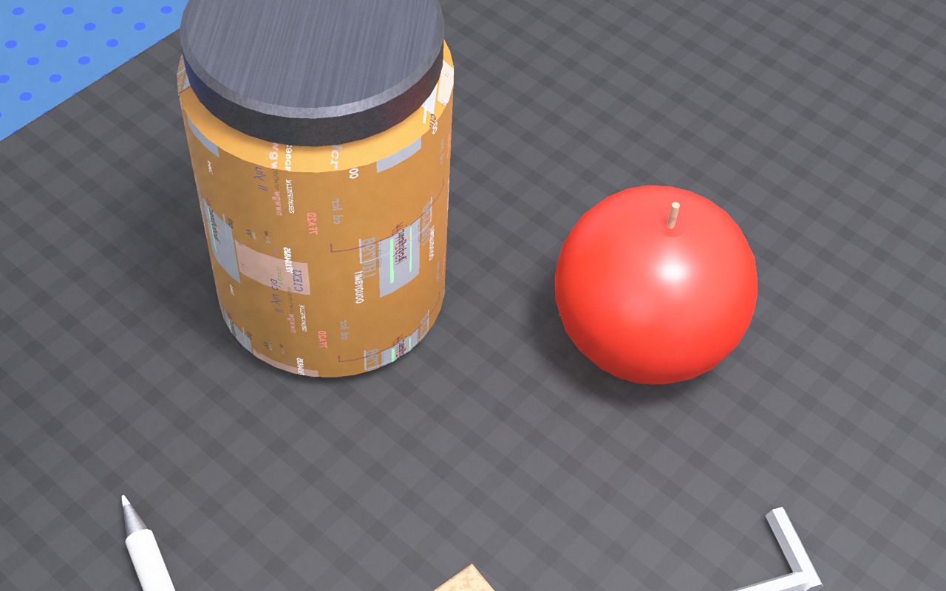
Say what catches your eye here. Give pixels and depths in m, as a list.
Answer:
- jar (321,173): 0.358 m

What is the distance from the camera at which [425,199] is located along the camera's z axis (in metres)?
0.393

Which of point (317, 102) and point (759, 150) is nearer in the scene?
point (317, 102)

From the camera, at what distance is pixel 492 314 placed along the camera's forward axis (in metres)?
0.468

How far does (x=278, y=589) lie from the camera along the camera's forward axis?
40.0 centimetres

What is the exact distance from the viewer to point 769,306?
1.561 ft

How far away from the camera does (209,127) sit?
1.192ft

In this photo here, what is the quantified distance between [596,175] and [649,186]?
0.078m

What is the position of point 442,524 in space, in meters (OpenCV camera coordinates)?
(-0.010, 0.075, 0.416)

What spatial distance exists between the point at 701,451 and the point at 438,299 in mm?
106

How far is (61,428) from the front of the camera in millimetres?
431

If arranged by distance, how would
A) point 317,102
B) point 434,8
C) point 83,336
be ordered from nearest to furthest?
point 317,102 → point 434,8 → point 83,336

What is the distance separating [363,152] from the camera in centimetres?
35.9

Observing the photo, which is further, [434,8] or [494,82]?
[494,82]

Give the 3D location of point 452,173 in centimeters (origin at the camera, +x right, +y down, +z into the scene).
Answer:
(-0.8, -4.9, 50.9)

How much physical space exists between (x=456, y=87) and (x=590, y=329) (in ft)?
0.531

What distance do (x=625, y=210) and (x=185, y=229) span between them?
0.173 m

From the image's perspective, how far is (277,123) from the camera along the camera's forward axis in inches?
13.69
